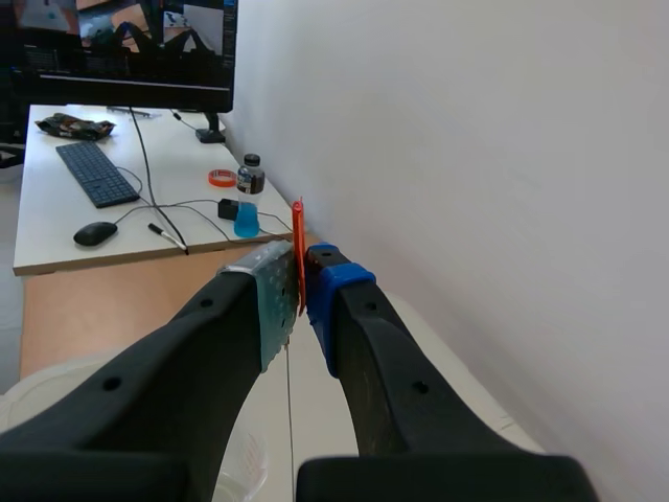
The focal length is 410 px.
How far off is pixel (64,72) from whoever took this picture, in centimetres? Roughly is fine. 112 cm.
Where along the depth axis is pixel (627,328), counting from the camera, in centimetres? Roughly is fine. 54 cm.
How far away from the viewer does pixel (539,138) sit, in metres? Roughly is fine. 0.61 m.
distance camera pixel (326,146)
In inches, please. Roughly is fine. 43 in.
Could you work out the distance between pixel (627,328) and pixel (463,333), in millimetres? 292 mm.
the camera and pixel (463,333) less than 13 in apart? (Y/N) N.
